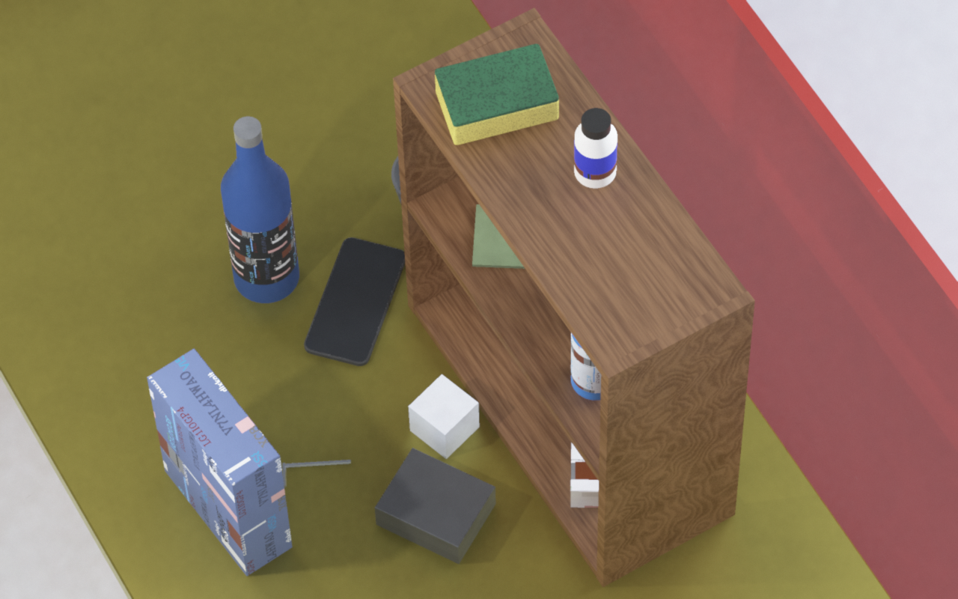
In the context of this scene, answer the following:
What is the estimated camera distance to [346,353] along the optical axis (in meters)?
4.04

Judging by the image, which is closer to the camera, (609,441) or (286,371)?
(609,441)

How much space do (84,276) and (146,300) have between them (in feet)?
0.26

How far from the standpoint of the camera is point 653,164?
4686 millimetres

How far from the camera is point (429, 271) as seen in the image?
4018 mm

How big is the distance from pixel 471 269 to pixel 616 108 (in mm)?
940

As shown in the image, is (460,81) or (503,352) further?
(503,352)

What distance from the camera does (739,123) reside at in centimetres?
431.9

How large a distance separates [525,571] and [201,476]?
37.2cm

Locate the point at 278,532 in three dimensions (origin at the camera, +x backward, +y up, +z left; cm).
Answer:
(-387.1, -25.3, 21.8)

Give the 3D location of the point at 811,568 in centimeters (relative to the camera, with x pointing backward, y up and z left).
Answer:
(-389.5, -29.4, -36.3)

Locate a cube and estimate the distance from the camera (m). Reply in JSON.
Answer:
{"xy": [444, 416], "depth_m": 3.939}

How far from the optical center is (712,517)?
12.805 feet

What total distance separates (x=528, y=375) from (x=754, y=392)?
1.02 metres

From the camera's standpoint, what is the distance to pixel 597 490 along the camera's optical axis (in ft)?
12.77

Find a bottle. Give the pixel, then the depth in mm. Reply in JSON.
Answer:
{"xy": [259, 219], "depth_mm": 3934}

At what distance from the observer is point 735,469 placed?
383.8 cm

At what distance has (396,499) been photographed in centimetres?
390.2

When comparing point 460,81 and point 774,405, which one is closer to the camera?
point 460,81
